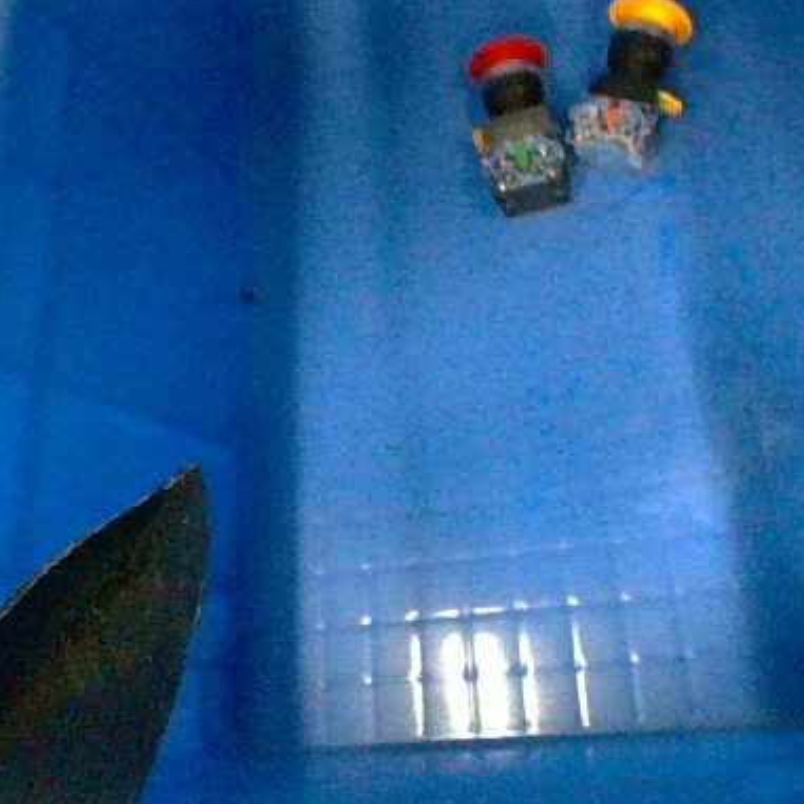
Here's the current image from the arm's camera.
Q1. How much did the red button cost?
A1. Can't tell from the photo

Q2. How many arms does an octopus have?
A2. Eight

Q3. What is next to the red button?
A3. A similar button with a yellow top is next to it.

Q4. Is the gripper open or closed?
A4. Can't tell; too little shows

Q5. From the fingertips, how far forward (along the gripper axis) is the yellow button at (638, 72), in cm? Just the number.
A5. 32.5

